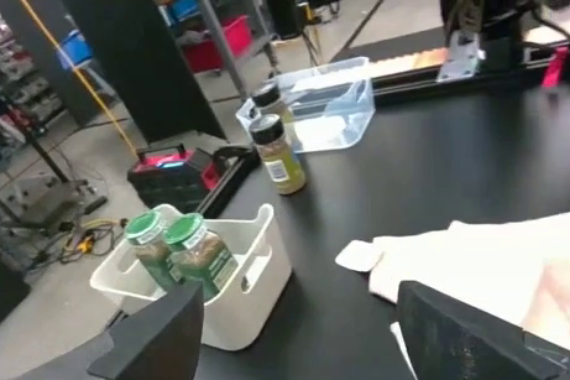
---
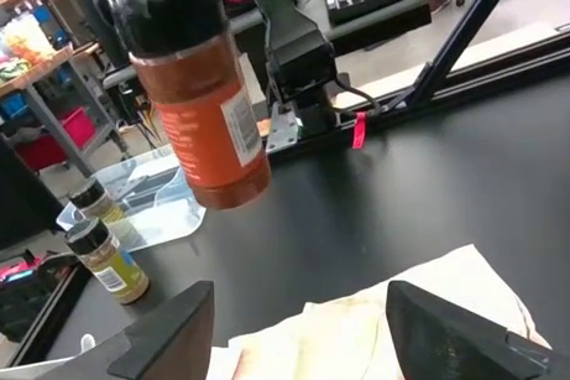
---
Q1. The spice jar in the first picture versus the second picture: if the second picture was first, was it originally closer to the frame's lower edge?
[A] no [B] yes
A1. [B]

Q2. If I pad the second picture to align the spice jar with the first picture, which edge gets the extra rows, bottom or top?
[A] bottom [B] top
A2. [A]

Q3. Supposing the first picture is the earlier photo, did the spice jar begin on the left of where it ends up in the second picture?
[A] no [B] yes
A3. [A]

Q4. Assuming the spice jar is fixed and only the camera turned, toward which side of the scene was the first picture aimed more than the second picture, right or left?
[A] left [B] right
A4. [A]

